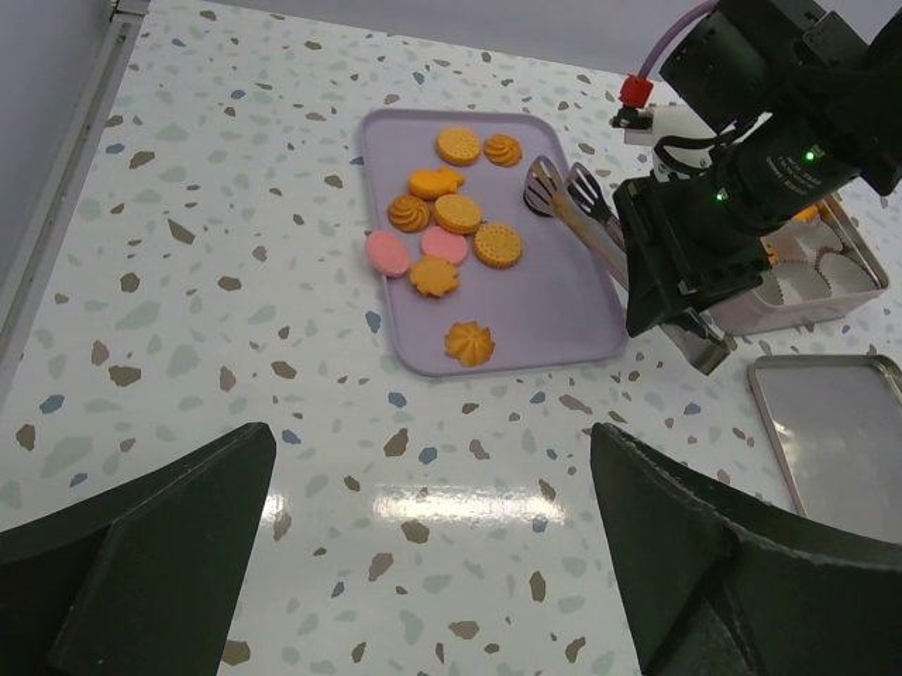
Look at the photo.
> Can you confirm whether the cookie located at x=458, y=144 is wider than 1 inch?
Yes.
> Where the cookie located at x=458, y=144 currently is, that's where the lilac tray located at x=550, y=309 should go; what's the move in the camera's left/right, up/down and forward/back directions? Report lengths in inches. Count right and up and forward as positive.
[-3.4, +6.9, +2.3]
